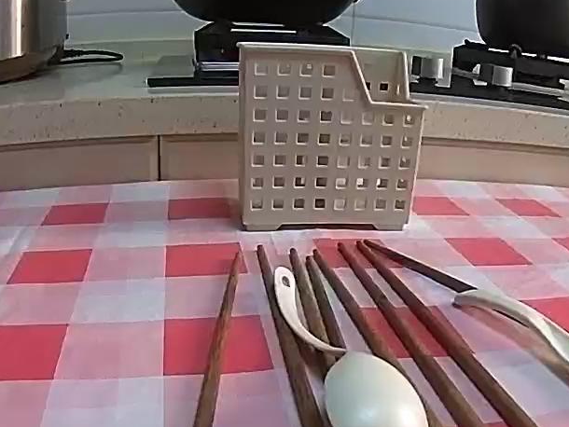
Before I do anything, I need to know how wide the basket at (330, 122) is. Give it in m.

around 0.144m

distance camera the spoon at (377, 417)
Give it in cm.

around 21.6cm

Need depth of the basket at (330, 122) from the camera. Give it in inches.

around 17.0in

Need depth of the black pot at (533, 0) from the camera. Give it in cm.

around 79.6cm

